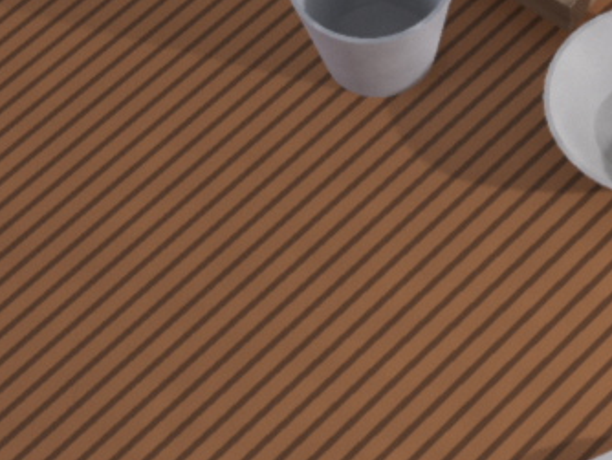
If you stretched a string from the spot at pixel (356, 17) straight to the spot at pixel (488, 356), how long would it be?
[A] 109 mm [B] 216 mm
B
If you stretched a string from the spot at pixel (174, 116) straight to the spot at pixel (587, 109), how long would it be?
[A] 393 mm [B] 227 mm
B
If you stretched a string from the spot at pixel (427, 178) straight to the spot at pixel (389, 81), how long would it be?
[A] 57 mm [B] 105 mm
A
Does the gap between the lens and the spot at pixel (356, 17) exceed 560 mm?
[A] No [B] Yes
B
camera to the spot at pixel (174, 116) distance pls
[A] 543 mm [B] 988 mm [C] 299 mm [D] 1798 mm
B
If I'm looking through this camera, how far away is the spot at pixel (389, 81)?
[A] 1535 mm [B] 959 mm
B
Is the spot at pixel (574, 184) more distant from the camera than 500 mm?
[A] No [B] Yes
B
